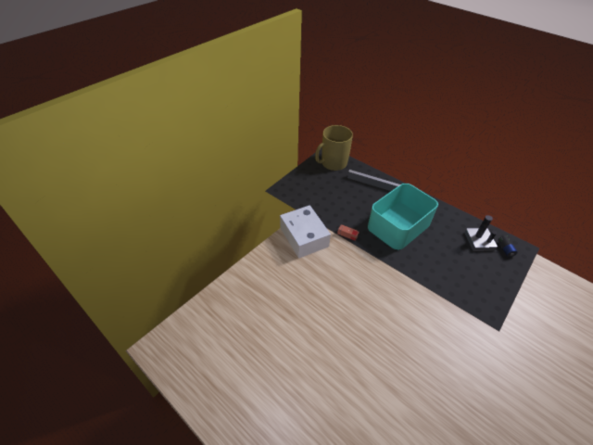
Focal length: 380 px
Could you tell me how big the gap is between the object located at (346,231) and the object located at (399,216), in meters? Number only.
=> 0.037
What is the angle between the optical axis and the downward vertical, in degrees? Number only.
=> 42
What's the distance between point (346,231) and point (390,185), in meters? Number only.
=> 0.230
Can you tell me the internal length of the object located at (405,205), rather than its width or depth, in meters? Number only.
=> 0.147
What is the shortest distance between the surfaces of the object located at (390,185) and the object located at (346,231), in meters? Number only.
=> 0.205
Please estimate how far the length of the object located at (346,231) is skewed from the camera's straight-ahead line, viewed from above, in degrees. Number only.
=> 65
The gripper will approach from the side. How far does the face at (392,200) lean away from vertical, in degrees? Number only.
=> 1
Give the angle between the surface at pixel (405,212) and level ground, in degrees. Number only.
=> 1
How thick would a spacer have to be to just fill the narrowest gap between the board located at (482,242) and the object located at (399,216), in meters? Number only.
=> 0.090
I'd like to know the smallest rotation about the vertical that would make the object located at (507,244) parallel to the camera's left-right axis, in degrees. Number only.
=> 84
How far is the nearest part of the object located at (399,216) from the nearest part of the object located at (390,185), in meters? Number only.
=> 0.038
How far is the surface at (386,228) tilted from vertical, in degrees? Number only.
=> 0
